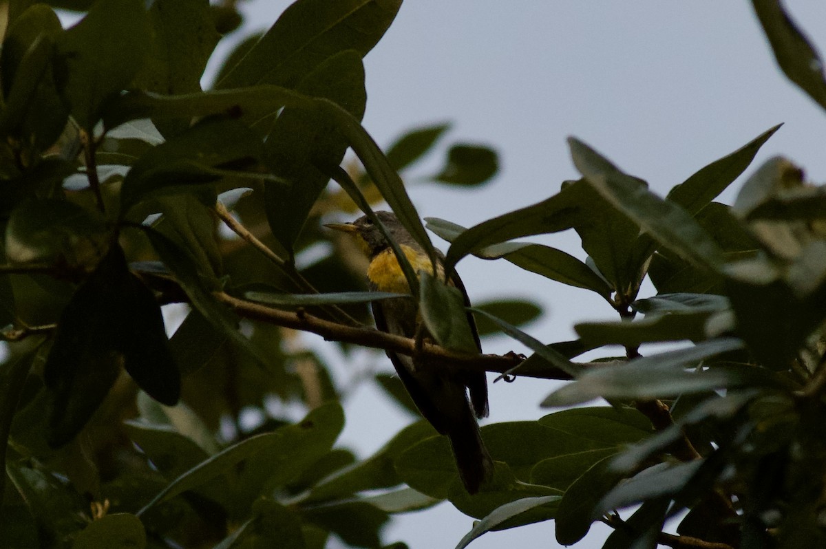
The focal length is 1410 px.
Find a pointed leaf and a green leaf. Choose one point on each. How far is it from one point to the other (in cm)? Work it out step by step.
Pointed leaf: at (649, 210), depth ≈ 53.2 cm
Green leaf: at (661, 375), depth ≈ 51.2 cm
Difference across the image ≈ 6.1 cm
Depth difference = 53.2 - 51.2 = 2.0 cm
Straight-line distance = √(difference across the image² + depth difference²) = √(6.1² + 2.0²) = 6.4 cm
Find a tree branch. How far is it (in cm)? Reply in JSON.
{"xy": [383, 339], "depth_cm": 62.3}
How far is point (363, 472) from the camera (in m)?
0.848
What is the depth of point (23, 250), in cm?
55.8
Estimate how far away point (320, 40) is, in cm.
65.8
